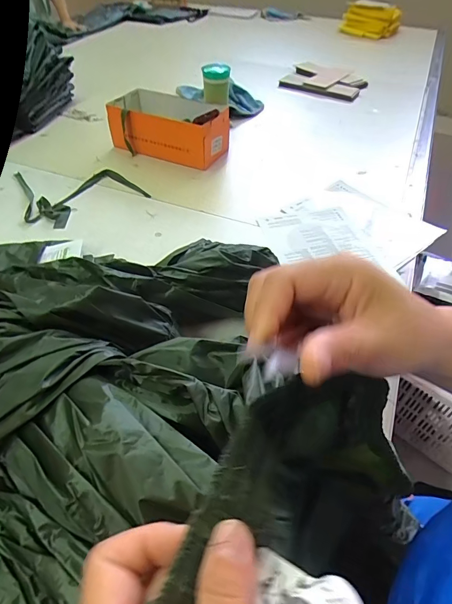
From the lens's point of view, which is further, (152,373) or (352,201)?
(352,201)

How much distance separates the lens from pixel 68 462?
0.333m

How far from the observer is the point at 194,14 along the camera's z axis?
1.829 m

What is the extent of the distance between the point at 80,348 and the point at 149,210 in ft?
1.658

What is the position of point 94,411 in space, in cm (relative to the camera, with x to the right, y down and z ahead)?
(-12.2, 10.1, 34.6)

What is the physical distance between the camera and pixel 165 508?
30.3cm

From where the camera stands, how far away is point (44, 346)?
396 millimetres

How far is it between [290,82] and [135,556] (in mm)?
1614

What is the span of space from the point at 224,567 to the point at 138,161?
979 mm

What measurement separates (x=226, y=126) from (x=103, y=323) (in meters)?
0.733

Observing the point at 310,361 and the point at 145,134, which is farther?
the point at 145,134

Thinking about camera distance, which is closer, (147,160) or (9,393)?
(9,393)

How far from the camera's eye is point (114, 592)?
0.458 ft

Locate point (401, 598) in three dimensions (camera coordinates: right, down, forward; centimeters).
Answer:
(7.6, 12.8, 16.1)

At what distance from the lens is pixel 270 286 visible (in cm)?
18.6

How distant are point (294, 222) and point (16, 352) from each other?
62.2 centimetres

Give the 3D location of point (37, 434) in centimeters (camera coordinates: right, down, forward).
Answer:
(-17.7, 12.4, 35.0)

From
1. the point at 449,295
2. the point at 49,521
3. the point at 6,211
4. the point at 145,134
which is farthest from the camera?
the point at 449,295

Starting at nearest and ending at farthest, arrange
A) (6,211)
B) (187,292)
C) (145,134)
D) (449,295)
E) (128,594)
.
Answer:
1. (128,594)
2. (187,292)
3. (6,211)
4. (145,134)
5. (449,295)

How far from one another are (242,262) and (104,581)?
18.55 inches

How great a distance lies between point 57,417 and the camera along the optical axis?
1.174 feet

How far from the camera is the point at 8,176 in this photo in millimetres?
943

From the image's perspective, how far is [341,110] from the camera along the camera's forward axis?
1349 millimetres
